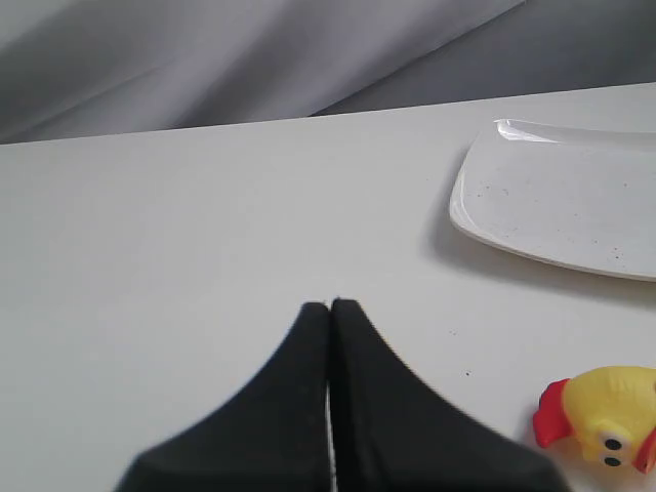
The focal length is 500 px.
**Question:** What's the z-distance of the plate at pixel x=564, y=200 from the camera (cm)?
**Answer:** Roughly 44.3 centimeters from the viewpoint.

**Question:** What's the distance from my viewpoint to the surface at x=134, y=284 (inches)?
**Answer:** Depth: 16.2 inches.

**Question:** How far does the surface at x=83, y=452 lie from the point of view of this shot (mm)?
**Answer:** 290 millimeters.

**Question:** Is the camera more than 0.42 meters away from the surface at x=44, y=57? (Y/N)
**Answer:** Y

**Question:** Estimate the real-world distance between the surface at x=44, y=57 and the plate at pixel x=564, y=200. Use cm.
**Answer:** About 76.1 centimeters, straight-line.

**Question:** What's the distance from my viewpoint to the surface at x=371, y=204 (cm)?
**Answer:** 47.5 centimeters or so.

